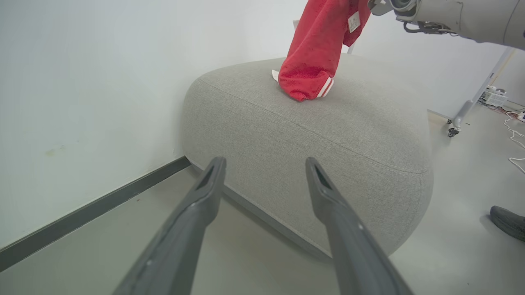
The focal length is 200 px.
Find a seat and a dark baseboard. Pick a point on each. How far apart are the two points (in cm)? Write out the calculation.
Seat: pixel (328, 135), depth ≈ 34.6 cm
Dark baseboard: pixel (94, 209), depth ≈ 47.8 cm
Offset across the image ≈ 55.1 cm
Depth offset = 47.8 - 34.6 = 13.2 cm
Total distance = √(offset across the image² + depth offset²) = √(55.1² + 13.2²) = 56.7 cm
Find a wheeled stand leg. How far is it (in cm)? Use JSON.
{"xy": [455, 128], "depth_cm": 133.3}
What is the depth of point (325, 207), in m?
0.106
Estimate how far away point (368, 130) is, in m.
0.353
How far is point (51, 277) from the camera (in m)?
0.374
